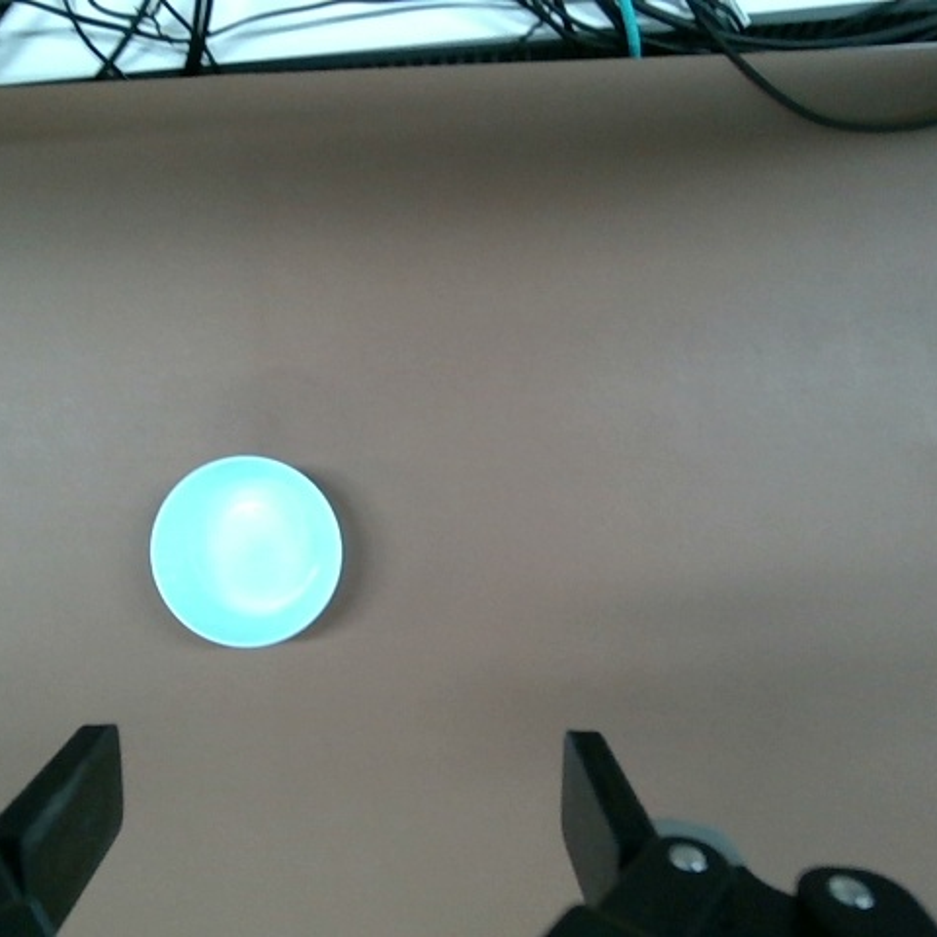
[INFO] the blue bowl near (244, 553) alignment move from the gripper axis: 9 cm to the left / 4 cm down
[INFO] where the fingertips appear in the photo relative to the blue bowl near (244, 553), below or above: below
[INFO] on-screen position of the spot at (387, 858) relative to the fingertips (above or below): below
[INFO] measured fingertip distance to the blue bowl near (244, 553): 37 cm
